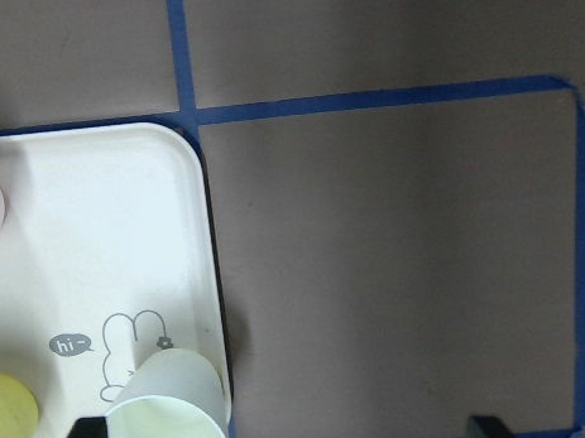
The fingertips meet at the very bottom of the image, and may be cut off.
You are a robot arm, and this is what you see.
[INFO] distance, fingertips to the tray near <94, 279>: 24.9 cm
